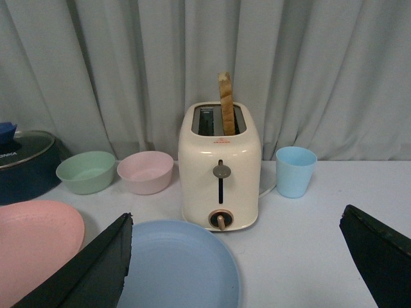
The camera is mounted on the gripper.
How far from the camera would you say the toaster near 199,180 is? That's 37.6 cm.
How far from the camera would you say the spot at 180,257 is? That's 38.8 cm.
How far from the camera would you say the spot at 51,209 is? That's 46.0 cm.
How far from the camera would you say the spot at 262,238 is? That's 42.3 cm.
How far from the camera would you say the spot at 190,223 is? That's 41.6 cm.
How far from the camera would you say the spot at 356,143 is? That's 58.5 cm.
